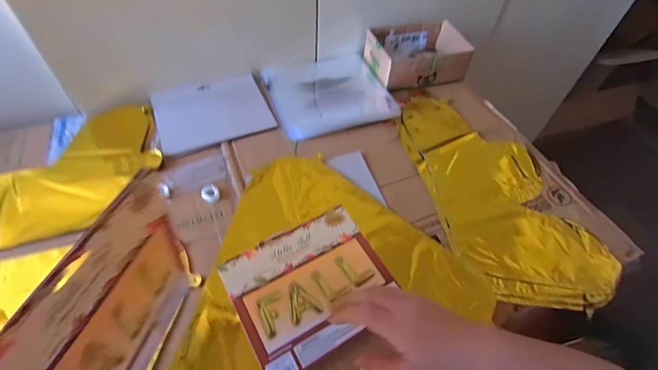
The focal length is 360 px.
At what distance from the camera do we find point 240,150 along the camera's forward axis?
60.9 centimetres

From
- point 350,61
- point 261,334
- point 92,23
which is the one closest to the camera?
point 261,334

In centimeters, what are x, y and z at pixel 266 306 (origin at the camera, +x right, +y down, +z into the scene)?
(-7.7, 15.0, 44.1)

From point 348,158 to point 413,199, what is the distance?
5.00 inches

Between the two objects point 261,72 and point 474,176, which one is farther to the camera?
point 261,72

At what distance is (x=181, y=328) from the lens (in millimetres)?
432

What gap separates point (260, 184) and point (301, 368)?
0.893 ft

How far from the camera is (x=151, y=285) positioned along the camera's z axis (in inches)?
12.50

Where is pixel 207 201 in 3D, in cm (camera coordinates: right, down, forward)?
(-18.3, 2.5, 53.5)

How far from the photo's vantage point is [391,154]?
24.41 inches

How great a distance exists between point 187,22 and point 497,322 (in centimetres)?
69.4

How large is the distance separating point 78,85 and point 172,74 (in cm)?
15.1

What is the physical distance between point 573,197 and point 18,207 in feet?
2.838

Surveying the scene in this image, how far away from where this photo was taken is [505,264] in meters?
0.507

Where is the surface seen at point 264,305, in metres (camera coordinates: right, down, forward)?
(-0.080, 0.149, 0.441)

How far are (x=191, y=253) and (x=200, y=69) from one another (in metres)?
0.380

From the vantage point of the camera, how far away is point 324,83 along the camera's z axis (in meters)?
0.700

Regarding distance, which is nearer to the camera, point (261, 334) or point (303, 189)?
point (261, 334)

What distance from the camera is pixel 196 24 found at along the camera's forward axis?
2.118ft

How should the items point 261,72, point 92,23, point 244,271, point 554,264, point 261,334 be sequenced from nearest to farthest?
point 261,334, point 244,271, point 554,264, point 92,23, point 261,72

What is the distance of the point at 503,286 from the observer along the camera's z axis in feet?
1.605

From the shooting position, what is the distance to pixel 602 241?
549 millimetres
